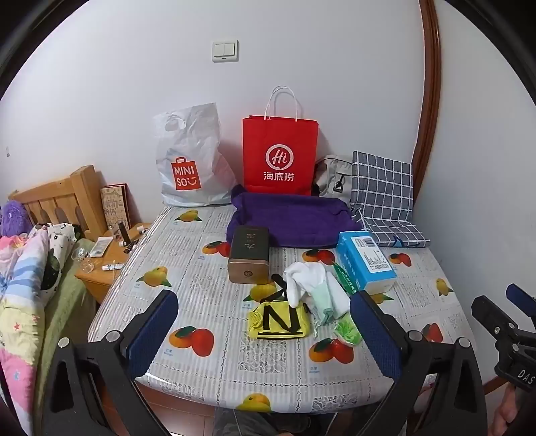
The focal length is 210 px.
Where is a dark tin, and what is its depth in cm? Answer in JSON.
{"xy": [250, 255], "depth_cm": 40.0}
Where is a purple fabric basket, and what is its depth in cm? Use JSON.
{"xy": [291, 218], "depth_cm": 61.2}
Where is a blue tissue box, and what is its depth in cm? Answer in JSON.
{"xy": [365, 260], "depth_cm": 40.3}
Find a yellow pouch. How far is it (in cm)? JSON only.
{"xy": [276, 320], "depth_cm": 33.8}
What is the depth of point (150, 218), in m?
0.875
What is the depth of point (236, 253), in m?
0.401
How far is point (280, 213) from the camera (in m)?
0.632
